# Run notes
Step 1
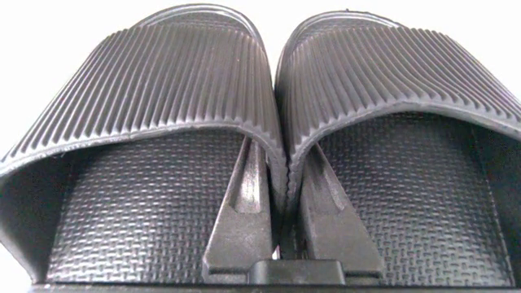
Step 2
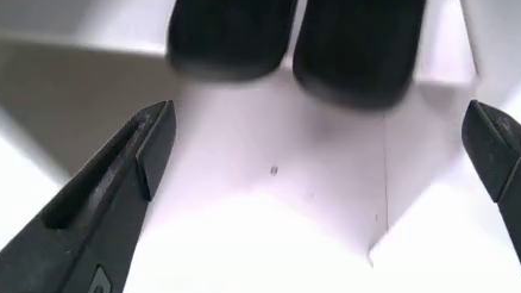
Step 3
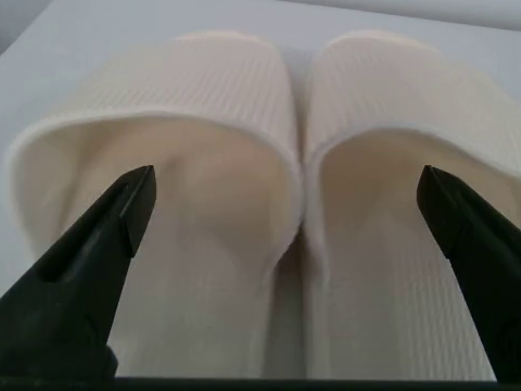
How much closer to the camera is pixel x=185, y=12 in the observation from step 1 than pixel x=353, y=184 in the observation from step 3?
2.3 inches
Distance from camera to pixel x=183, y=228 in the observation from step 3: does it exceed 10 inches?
no
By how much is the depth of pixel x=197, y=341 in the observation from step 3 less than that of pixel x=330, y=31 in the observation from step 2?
3.0 inches
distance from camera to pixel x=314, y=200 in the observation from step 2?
roughly 18.0 inches
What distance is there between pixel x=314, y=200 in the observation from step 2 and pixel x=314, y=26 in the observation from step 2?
roughly 10.1 inches
